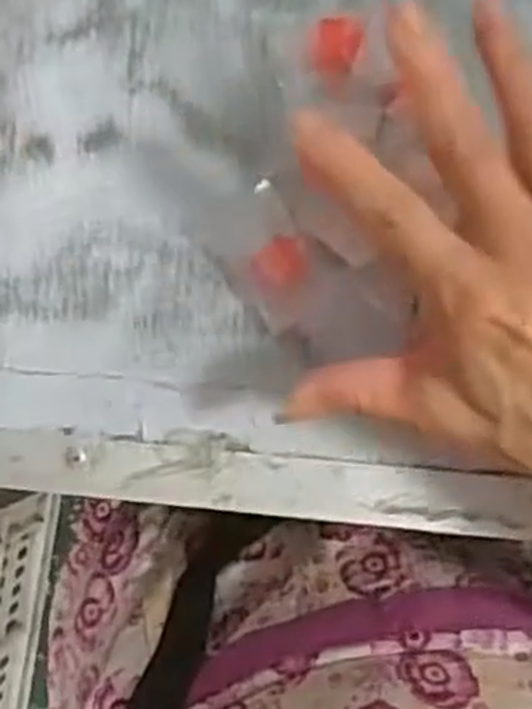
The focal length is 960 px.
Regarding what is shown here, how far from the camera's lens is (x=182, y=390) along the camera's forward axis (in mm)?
401

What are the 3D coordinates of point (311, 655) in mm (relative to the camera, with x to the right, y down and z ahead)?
(17, 120, 390)

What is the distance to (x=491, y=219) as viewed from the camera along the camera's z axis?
1.056ft

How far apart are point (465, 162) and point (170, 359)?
0.148m

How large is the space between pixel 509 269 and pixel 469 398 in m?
0.045

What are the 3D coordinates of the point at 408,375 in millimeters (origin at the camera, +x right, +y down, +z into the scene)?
(50, 7, 350)

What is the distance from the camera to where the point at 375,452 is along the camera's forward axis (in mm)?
392

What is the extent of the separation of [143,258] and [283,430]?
9.3 cm

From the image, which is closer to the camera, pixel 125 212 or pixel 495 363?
pixel 495 363

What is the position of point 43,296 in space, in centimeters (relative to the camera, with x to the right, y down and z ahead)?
(-9.6, -2.5, 40.6)

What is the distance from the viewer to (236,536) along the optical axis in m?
0.466

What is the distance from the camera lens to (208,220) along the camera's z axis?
0.398 meters

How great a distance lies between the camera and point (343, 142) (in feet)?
1.080

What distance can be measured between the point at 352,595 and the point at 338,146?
0.192 meters

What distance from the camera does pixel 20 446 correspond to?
404mm

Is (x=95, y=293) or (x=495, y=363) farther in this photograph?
(x=95, y=293)

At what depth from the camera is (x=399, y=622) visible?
0.388m

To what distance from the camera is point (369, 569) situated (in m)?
0.420

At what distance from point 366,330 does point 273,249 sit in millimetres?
50

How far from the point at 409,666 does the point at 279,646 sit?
0.186 feet
